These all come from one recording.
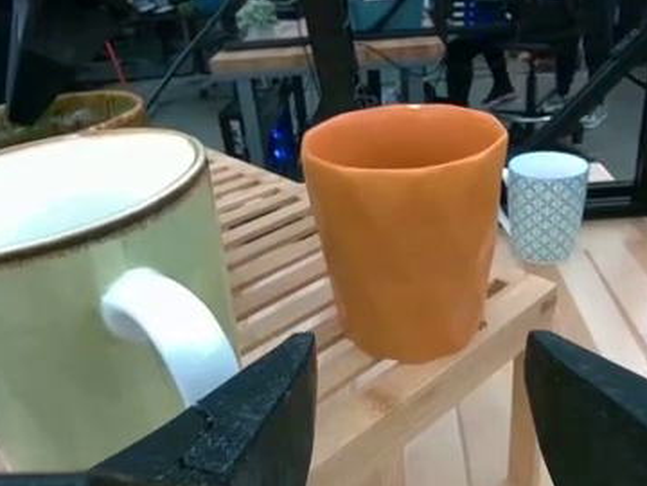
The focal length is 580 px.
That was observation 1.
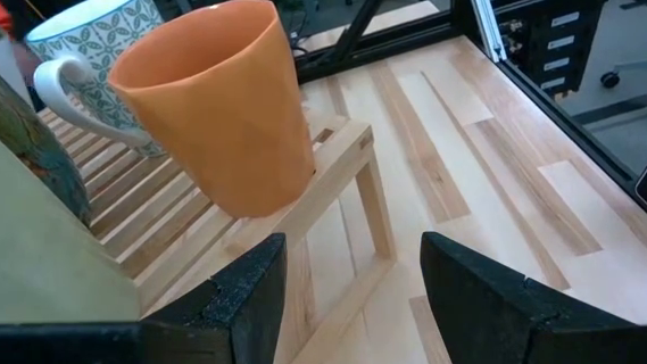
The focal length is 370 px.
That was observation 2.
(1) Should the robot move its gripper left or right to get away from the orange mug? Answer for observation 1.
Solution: left
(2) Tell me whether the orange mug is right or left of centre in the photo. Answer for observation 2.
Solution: left
